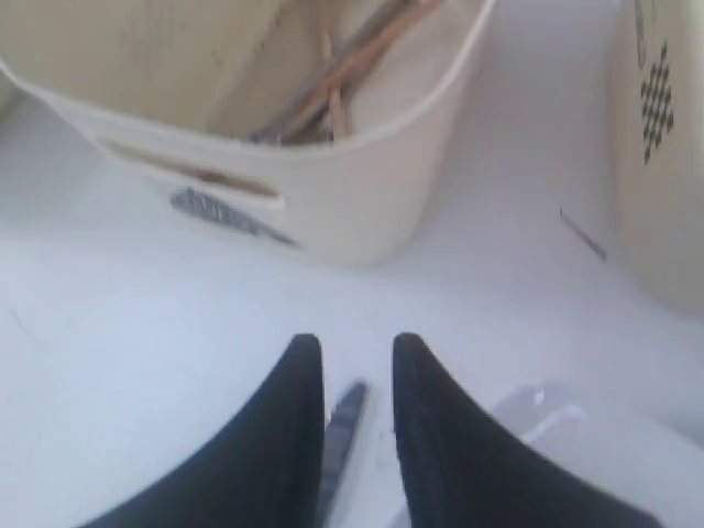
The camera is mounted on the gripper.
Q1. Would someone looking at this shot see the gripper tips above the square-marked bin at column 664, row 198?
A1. No.

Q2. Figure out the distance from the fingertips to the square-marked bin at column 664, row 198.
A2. That's about 17.5 cm.

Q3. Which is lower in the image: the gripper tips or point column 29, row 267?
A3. In the image, the gripper tips appear lower than point column 29, row 267.

